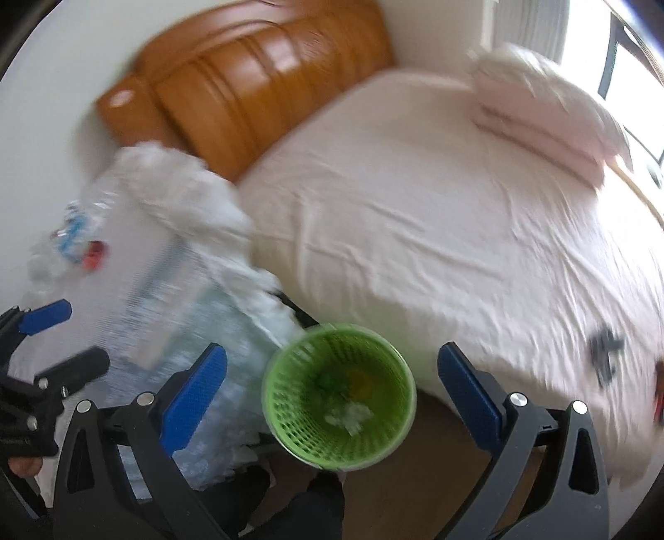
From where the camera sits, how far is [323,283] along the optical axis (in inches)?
22.04

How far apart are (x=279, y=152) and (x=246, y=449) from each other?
3.124ft

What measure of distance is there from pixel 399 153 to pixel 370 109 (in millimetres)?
330

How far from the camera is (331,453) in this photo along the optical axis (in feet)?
1.34

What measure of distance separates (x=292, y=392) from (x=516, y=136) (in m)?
1.13

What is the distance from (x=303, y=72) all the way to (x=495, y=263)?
2.940 ft

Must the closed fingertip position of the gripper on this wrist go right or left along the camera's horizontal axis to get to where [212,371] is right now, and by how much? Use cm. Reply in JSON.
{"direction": "left", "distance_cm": 5.2}

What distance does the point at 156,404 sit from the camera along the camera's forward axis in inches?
2.45

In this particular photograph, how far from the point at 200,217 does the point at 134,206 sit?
171 mm

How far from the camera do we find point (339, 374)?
0.63 m

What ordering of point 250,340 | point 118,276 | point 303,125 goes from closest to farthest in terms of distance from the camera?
1. point 118,276
2. point 250,340
3. point 303,125

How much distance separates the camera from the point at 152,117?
45.9 centimetres

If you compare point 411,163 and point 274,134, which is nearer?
point 411,163

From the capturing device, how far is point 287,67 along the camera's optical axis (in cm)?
67.2

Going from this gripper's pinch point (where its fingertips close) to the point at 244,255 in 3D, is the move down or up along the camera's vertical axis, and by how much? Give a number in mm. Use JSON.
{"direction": "up", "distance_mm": 63}

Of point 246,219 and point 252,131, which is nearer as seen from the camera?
point 246,219

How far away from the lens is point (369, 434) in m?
0.51

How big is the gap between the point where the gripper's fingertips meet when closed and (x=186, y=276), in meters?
0.22

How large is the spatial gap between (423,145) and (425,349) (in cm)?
64.2

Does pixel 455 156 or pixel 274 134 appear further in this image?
pixel 274 134

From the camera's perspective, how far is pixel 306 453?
0.38m

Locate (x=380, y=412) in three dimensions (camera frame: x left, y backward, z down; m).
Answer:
(-0.123, -0.566, 0.346)

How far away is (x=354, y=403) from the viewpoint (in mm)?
587

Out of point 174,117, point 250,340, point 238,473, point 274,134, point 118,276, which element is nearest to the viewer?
point 118,276

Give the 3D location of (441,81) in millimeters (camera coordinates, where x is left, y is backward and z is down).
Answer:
(-594, -989, -1031)

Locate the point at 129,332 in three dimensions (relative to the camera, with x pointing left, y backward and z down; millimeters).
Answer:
(231, -220, 68)

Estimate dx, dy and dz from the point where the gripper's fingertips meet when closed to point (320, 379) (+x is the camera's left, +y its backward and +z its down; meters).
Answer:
(0.029, -0.498, 0.237)
